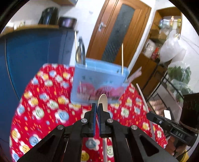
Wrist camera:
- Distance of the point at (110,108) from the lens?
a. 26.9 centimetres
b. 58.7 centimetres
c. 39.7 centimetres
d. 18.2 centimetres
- a.
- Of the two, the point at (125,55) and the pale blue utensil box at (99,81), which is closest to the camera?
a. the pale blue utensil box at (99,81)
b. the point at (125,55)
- a.
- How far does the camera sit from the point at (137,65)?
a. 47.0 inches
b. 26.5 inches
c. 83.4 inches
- a.
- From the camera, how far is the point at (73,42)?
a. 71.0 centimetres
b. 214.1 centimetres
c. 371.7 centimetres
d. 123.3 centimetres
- d.
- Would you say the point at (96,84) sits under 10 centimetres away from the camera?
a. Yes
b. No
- b.
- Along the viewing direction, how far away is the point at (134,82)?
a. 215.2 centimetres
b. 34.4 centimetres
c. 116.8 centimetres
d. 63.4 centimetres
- c.
